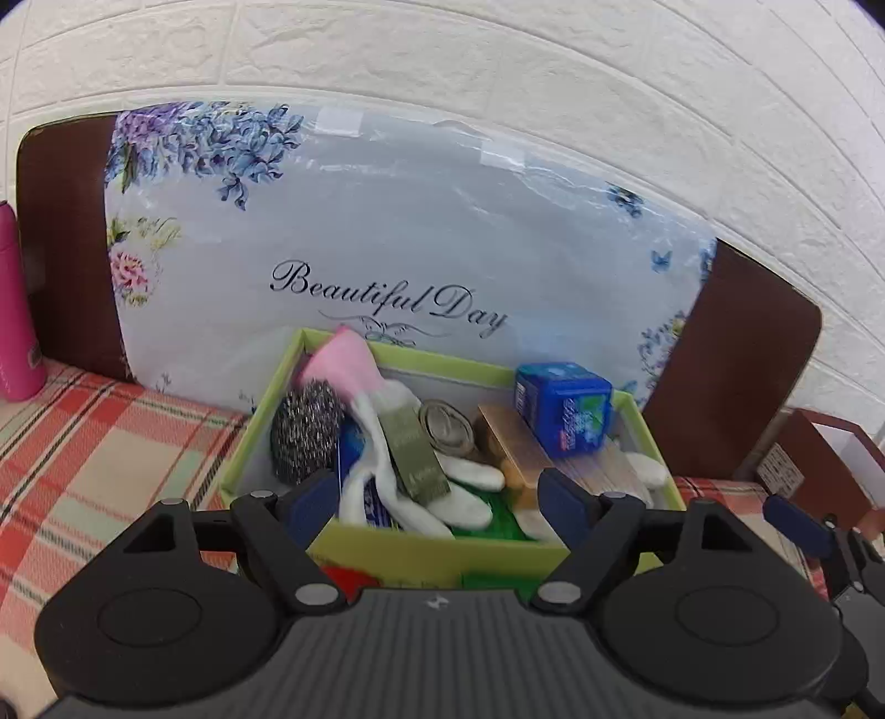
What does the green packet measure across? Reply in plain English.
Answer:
The green packet is approximately 2.3 cm in width.
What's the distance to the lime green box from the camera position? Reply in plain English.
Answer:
The camera is separated from the lime green box by 18.8 cm.
